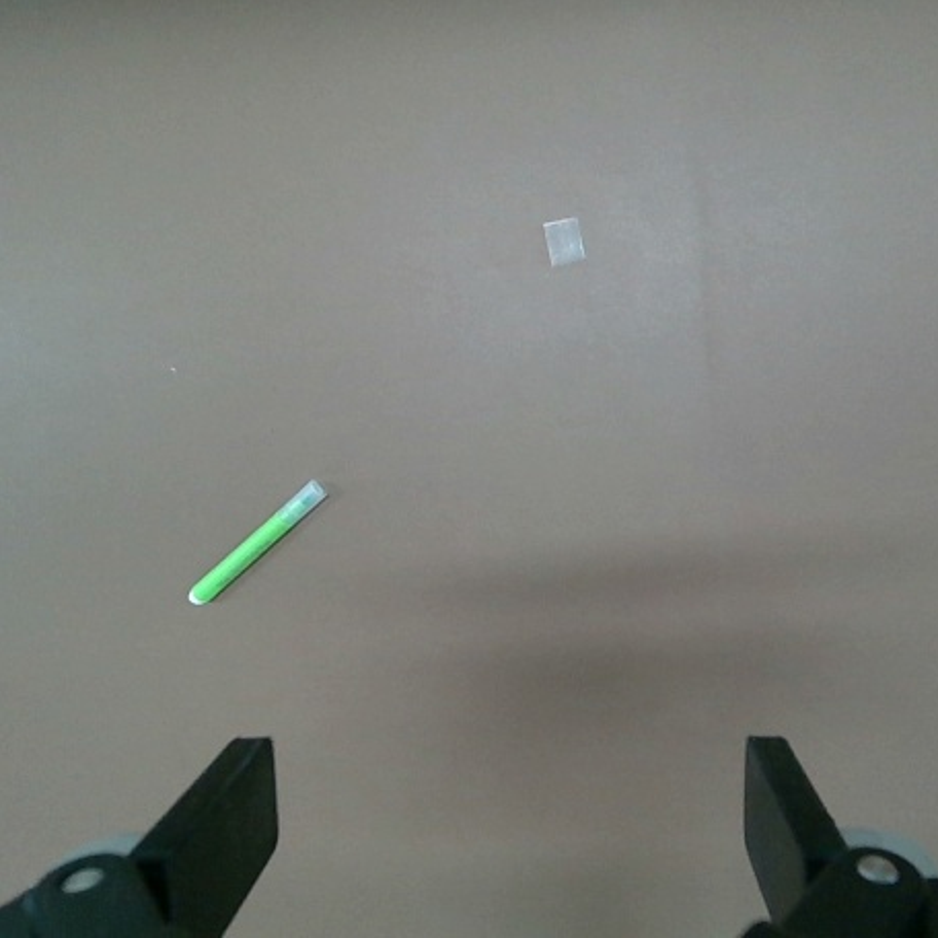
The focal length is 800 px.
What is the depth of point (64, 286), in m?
0.59
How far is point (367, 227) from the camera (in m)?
0.56
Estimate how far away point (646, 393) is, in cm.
55.4
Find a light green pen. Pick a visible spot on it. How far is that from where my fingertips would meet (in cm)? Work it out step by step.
Where the fingertips would meet: at (511, 754), depth ≈ 16.4 cm
Light green pen: at (305, 500), depth ≈ 58.3 cm
Forward = object depth − fingertip depth = 58.3 − 16.4 = 41.9 cm
Right of the fingertips ≈ -17.7 cm
Down from the fingertips ≈ -2.7 cm
Distance = √(forward² + right² + down²) = √(41.9² + (-17.7)² + (-2.7)²) = 45.6 cm
